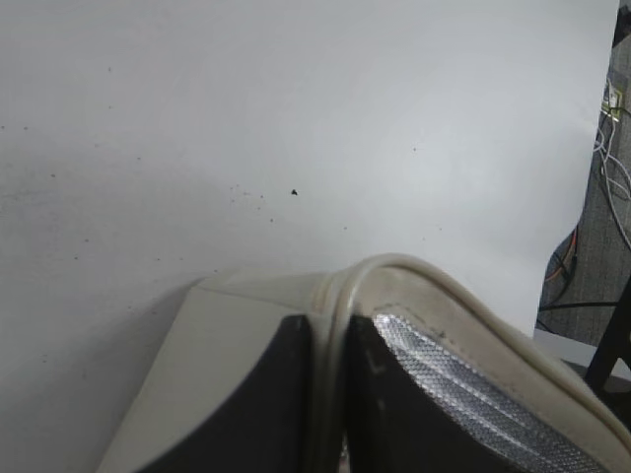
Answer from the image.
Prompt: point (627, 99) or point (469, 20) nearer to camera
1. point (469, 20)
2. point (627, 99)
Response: 1. point (469, 20)

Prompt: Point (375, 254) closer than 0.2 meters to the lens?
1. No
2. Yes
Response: 1. No

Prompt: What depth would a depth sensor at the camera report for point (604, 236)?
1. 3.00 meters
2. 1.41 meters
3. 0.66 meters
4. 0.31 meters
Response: 2. 1.41 meters

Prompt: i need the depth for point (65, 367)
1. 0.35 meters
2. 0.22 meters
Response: 2. 0.22 meters

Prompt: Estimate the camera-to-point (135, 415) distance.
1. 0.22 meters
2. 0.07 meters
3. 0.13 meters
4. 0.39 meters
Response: 1. 0.22 meters

